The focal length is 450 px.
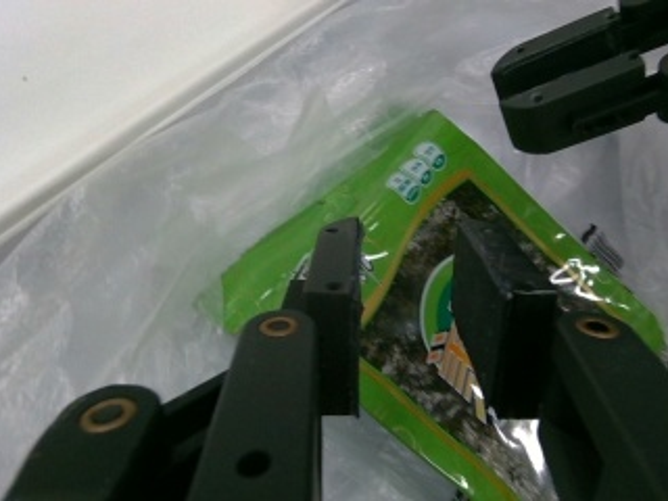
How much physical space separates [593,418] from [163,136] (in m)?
0.133

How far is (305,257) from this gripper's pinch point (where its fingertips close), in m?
0.037

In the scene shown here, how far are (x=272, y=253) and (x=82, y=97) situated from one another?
0.082 metres

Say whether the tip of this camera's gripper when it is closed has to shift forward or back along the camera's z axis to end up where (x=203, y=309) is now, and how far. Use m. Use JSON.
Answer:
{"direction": "forward", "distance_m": 0.030}

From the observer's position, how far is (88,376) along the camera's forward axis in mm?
127

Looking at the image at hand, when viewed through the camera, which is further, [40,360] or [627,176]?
[627,176]

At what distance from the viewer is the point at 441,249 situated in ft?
0.504

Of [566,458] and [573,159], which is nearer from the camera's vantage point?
[566,458]

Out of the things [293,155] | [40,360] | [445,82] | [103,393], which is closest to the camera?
[103,393]

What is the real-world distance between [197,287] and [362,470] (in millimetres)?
77

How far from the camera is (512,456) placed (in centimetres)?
13.8

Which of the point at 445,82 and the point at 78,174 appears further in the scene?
the point at 445,82

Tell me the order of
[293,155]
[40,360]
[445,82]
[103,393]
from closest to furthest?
1. [103,393]
2. [40,360]
3. [293,155]
4. [445,82]

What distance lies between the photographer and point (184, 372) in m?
0.134

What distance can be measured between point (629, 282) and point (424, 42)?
146 millimetres

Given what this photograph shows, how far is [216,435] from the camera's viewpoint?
0.175 feet

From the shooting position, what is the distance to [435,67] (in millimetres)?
203

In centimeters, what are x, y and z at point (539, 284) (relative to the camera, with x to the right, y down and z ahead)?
(3.6, 0.6, 7.7)

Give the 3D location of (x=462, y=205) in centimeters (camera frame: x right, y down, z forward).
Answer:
(4.7, -1.6, 16.2)

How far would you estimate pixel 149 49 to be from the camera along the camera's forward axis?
6.54 inches

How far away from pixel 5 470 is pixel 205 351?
0.053m

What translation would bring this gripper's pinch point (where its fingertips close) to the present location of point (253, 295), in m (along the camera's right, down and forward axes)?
(-0.040, 0.011, 0.021)

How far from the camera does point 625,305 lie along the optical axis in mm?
170

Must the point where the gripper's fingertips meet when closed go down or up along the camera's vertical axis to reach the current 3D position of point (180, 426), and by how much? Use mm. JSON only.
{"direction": "down", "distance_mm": 24}

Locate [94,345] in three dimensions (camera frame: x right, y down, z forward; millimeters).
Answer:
(-66, 26, 130)

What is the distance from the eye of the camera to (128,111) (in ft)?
0.513

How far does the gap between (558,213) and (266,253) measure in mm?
135
